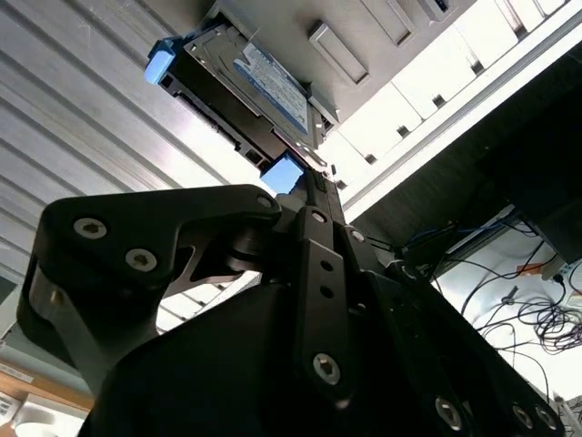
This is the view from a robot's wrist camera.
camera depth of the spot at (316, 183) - 152 millimeters.
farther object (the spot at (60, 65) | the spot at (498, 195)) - The spot at (498, 195).
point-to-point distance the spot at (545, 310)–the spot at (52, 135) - 1718 millimeters.
